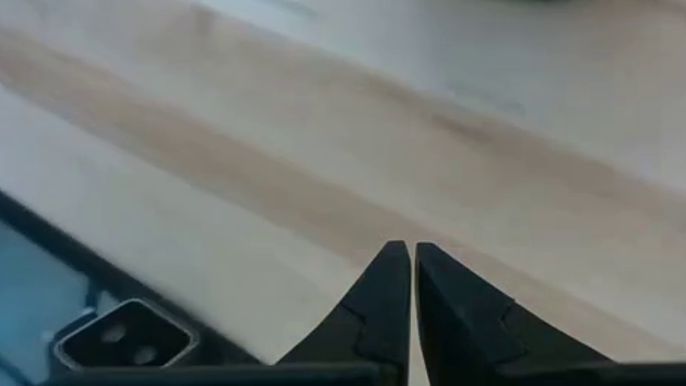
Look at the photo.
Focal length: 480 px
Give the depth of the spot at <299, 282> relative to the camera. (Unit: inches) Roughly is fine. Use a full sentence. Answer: The spot at <299, 282> is at a depth of 8 inches.
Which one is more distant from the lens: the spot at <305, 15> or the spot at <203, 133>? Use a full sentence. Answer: Comparing the spot at <203, 133> and the spot at <305, 15>, the more distant object is the spot at <203, 133>.
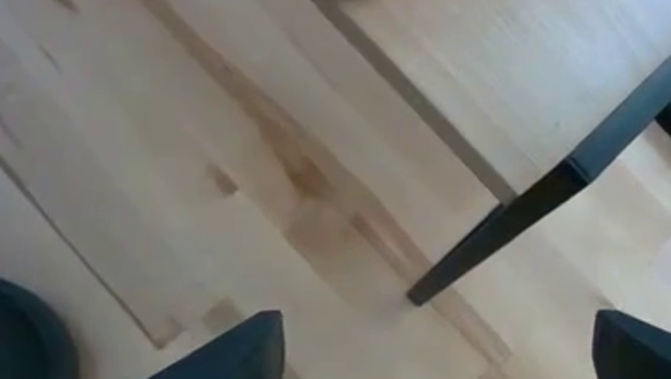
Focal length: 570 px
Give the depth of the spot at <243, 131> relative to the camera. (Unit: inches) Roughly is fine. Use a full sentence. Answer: The spot at <243, 131> is at a depth of 14 inches.
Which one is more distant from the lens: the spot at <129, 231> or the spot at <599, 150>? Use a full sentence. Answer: Comparing the spot at <599, 150> and the spot at <129, 231>, the more distant object is the spot at <129, 231>.
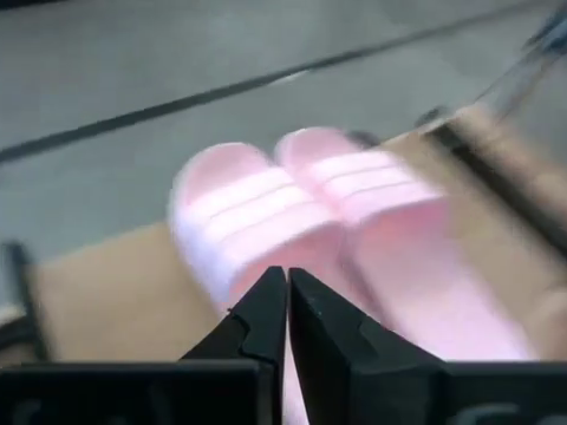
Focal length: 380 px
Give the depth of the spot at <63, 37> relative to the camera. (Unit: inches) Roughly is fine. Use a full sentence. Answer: The spot at <63, 37> is at a depth of 73 inches.
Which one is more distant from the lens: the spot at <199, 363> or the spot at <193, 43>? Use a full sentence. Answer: Comparing the spot at <193, 43> and the spot at <199, 363>, the more distant object is the spot at <193, 43>.
